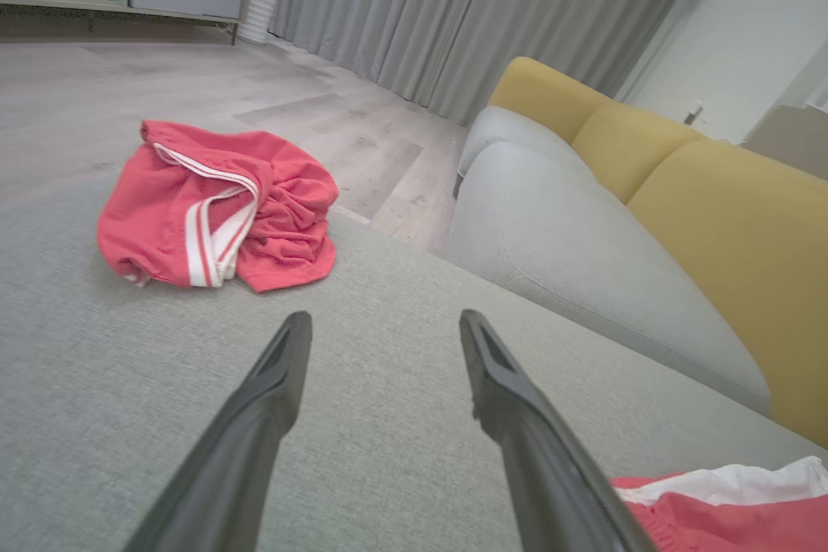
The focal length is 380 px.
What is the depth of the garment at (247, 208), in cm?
28.5
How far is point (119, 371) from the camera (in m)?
0.20
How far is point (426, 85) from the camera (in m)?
3.36
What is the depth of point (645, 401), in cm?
34.1
